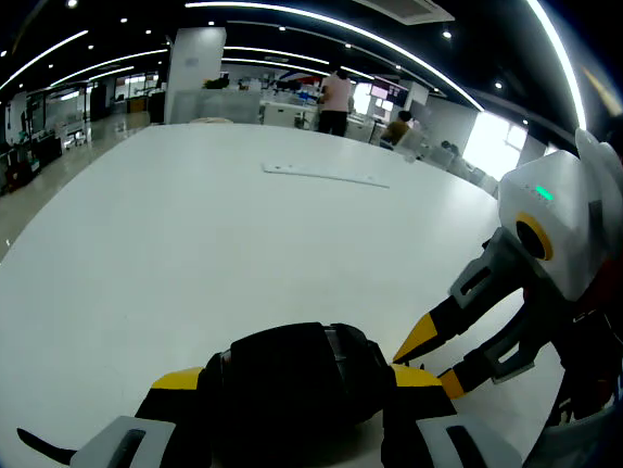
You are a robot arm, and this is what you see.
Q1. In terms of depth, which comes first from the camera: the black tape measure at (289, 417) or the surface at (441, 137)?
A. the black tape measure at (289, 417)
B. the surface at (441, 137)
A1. A. the black tape measure at (289, 417)

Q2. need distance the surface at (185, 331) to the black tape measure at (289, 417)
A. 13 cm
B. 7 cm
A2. A. 13 cm

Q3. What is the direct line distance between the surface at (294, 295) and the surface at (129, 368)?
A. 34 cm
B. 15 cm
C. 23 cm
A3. B. 15 cm

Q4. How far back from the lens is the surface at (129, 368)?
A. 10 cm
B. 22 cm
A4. A. 10 cm

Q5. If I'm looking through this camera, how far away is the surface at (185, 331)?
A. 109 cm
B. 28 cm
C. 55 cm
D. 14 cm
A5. D. 14 cm

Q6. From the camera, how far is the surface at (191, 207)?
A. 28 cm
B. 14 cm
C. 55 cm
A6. A. 28 cm

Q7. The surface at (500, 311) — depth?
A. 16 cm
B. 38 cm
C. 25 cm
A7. C. 25 cm

